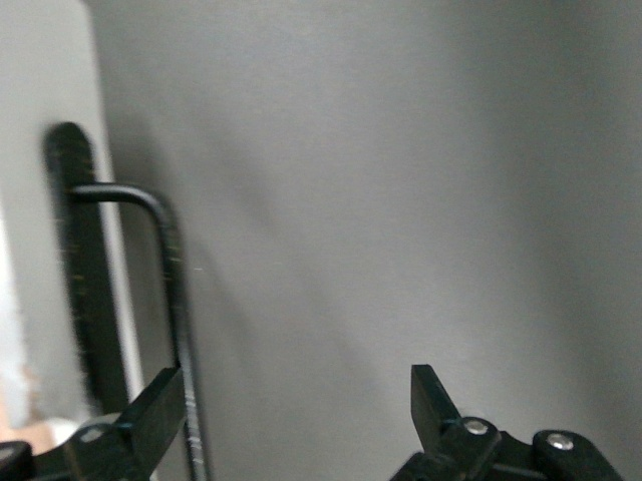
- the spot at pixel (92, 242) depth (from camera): 15 cm
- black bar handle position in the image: (174, 291)
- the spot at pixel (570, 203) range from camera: 30 cm
